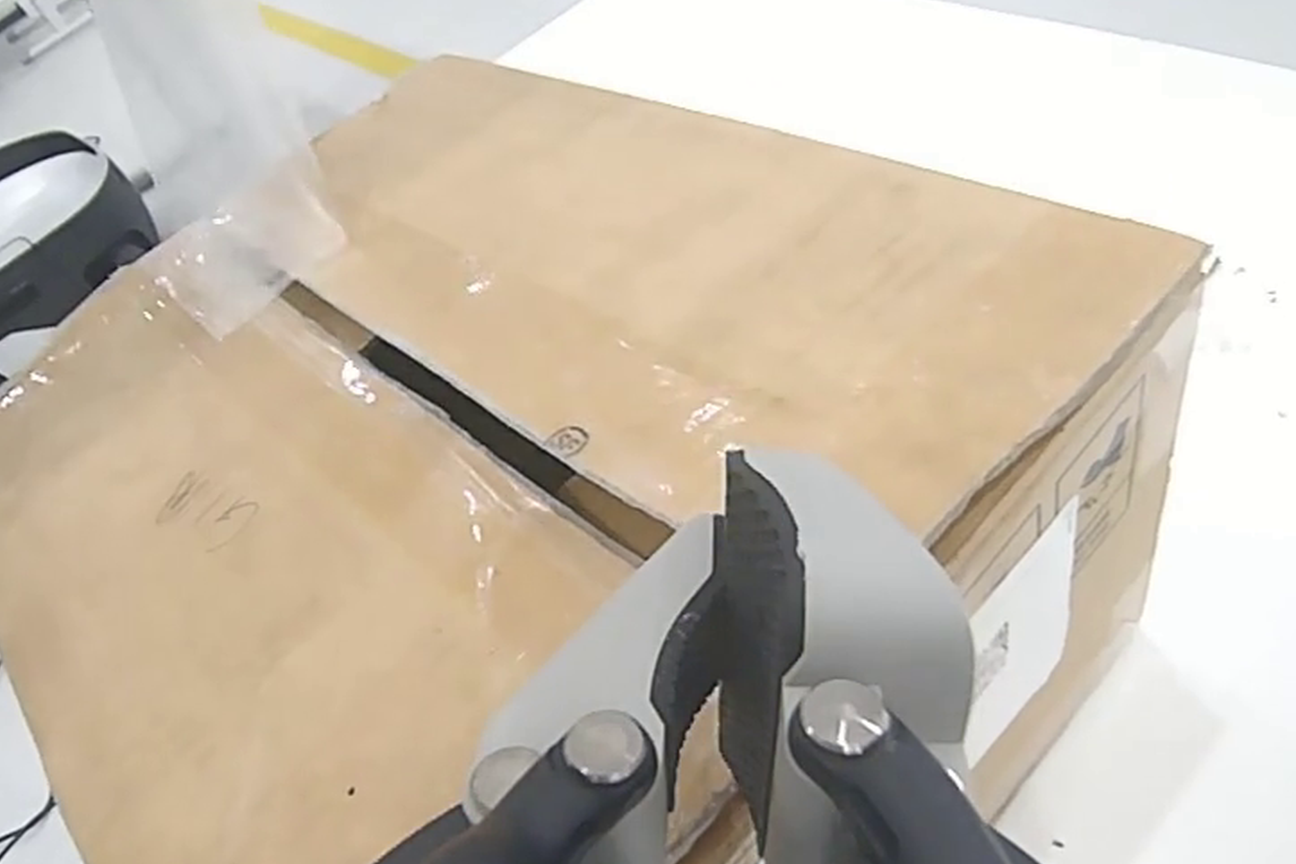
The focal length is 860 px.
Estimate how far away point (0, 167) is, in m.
1.900
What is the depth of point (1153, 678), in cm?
28.3
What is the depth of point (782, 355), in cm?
18.2
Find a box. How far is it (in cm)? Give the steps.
Position in the image: (269, 570)
Endpoints: (26, 709), (1193, 243)
Size in the image = sqrt((1193 - 26)**2 + (709 - 243)**2) = 1257 px
Actual size ~ 27.2 cm
Depth = focal length * actual size / size in the image = 860 * 27.2 / 1257 = 18.6 cm
